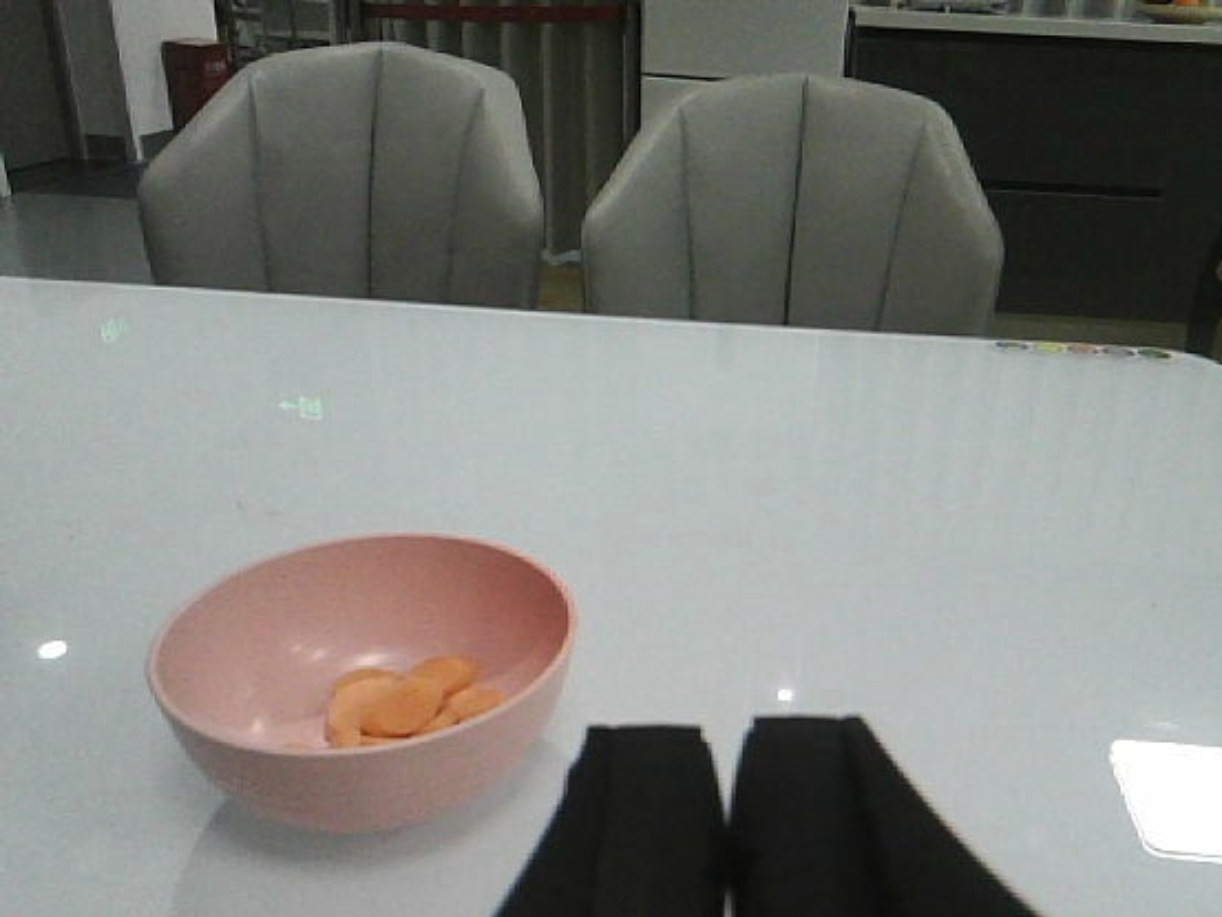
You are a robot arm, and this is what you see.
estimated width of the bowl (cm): 12
